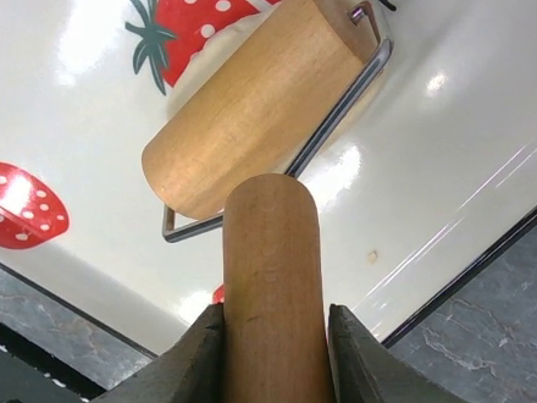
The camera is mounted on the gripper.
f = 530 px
[request] How big is the rolling pin at 244,123 along its longest side? Answer in inches. Return JSON.
[reply] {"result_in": 3.8}
[request] would the rolling pin at 244,123 be more than 0.6 inches across
Return JSON.
[reply] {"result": true}
[request] need distance the rolling pin at 244,123 to the white strawberry-print tray at 32,54
Answer in inches. Return JSON.
[reply] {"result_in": 4.4}
[request] Tell me the distance between the camera and the white strawberry-print tray. Answer in inches. Return JSON.
[reply] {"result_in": 8.9}
